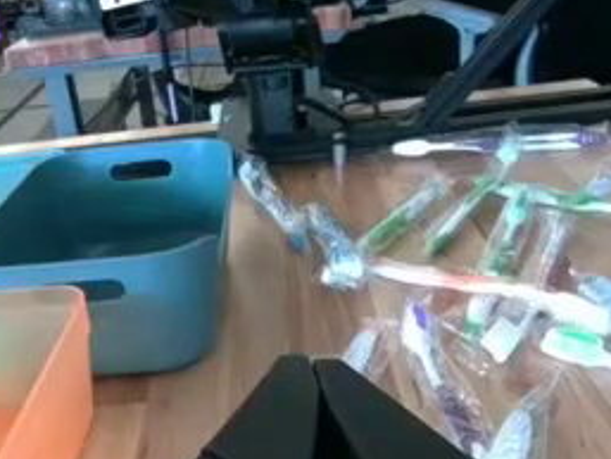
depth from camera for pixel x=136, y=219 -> 568 millimeters.
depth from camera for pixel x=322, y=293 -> 498 millimeters.
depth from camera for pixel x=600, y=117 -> 762 millimeters.
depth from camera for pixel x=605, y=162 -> 672 millimeters.
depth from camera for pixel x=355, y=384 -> 95 millimeters.
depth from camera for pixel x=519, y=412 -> 361 millimeters.
